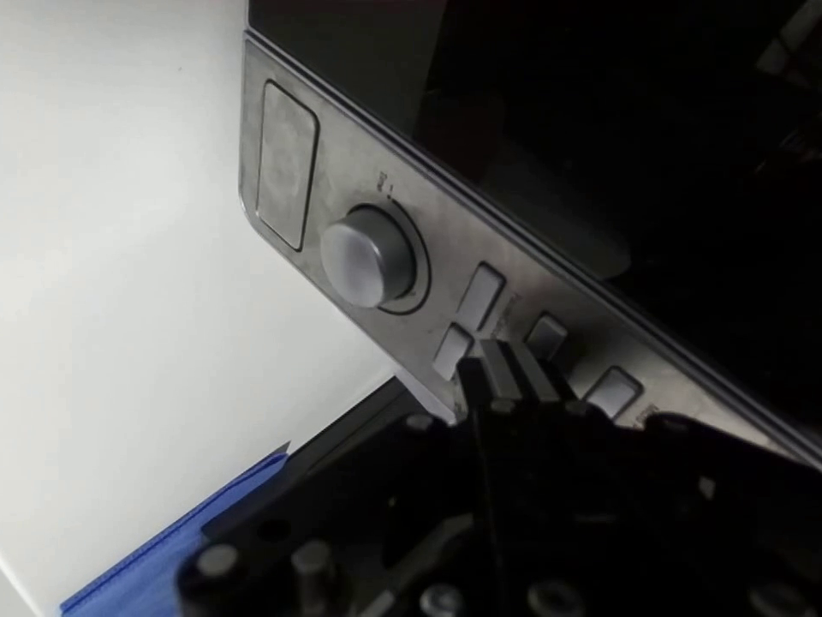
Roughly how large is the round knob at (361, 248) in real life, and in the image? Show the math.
Physical size: about 3.0 cm
Edges: (344, 218), (391, 300)
Size in pixels = sqrt((391 - 344)^2 + (300 - 218)^2) = 95 px
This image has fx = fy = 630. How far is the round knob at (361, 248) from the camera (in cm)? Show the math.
Depth = focal length * physical size / size in pixels = 630 * 3.0 / 95 = 19.9 cm
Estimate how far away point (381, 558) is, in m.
0.107
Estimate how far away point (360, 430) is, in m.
0.627
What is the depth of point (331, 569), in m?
0.087
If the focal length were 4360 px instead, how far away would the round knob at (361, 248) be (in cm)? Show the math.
Depth = focal length * physical size / size in pixels = 4360 * 3.0 / 95 = 137.7 cm
